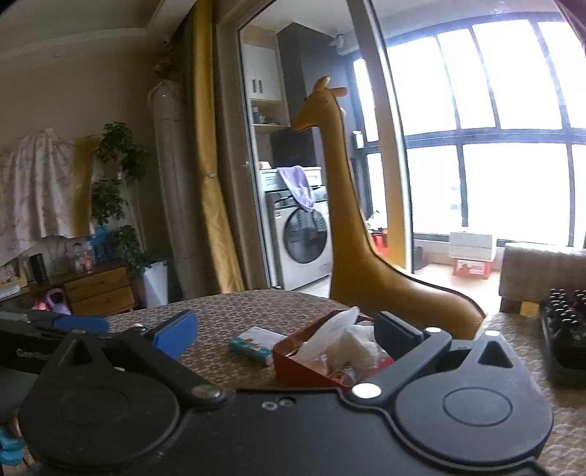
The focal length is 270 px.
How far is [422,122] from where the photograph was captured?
2.140m

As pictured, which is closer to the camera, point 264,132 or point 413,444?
point 413,444

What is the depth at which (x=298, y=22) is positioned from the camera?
81.21 inches

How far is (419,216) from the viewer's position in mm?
2451

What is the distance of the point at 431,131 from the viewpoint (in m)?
2.109

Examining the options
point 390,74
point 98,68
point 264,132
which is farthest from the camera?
point 264,132

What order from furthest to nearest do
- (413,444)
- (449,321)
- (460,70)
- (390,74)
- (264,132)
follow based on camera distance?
(264,132) → (460,70) → (390,74) → (449,321) → (413,444)

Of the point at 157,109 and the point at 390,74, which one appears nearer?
the point at 390,74

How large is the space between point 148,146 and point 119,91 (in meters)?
0.601

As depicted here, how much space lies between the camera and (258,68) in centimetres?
218.8

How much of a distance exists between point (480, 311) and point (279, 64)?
274.4cm

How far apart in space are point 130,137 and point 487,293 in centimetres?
280.5

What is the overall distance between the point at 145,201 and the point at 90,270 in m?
0.671

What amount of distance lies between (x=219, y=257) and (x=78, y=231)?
3.696 ft

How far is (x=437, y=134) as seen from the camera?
2.070 metres

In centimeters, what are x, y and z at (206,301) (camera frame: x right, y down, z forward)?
(-26.6, 16.6, 84.6)

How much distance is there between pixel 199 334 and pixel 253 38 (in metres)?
2.720

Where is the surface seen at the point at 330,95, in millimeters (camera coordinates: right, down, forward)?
(159, -584, 906)

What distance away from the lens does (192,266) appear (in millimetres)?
1949

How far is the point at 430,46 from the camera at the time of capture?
176.6cm

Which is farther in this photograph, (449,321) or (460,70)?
(460,70)

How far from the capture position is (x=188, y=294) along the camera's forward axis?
2.014 meters

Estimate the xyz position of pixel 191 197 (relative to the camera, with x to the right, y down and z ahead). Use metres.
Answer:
(-0.697, -0.377, 1.857)
